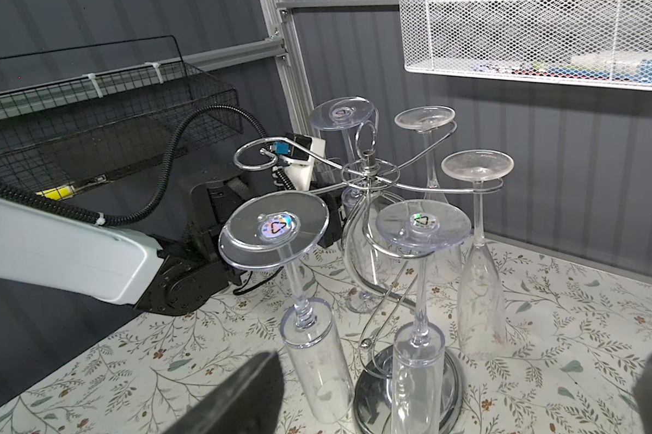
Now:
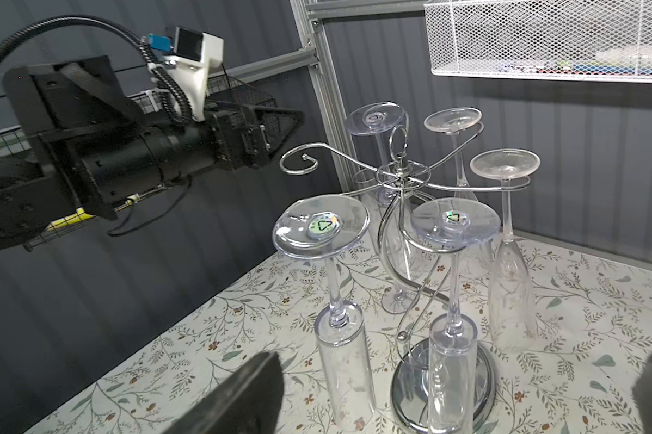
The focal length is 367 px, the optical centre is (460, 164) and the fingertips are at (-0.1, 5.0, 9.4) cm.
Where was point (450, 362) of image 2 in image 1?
[416, 371]
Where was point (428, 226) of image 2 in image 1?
[395, 229]
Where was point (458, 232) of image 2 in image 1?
[426, 236]
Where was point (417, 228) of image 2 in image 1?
[382, 231]
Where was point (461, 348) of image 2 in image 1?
[427, 359]
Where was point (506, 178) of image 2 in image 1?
[478, 179]
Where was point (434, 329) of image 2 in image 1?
[399, 338]
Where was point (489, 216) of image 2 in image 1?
[460, 220]
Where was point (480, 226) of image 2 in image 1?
[450, 230]
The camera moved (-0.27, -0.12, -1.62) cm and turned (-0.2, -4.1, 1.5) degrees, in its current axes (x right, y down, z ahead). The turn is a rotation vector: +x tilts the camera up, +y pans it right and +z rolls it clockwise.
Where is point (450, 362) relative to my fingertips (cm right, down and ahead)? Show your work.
In image 1: (416, 371)
Lens distortion: small
With the camera's turn undone = (416, 371) rotated by (0.2, 4.1, -1.5) degrees = (448, 369)
Shift in y = 369 - 362 = 7 px, too small to triangulate
Estimated depth ≈ 32.2 cm
Right of the camera ≈ -0.8 cm
Down from the camera ≈ 16.3 cm
From the fingertips = (right, down, depth) - fingertips = (-0.8, 16.3, 32.2) - (-0.1, 5.0, 9.4) = (-0.7, 11.3, 22.8) cm
Would the fingertips close on that exact spot? no
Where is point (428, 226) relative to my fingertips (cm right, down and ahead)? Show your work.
In image 1: (395, 229)
Lens distortion: small
With the camera's turn undone = (395, 229) rotated by (0.2, 4.1, -1.5) degrees = (424, 228)
Shift in x = 424 - 428 = -4 px, too small to triangulate
Estimated depth ≈ 28.5 cm
Right of the camera ≈ -2.5 cm
Down from the camera ≈ 4.5 cm
From the fingertips = (right, down, depth) - fingertips = (-2.5, 4.5, 28.5) - (-0.1, 5.0, 9.4) = (-2.4, -0.5, 19.1) cm
Would the fingertips close on that exact spot? no
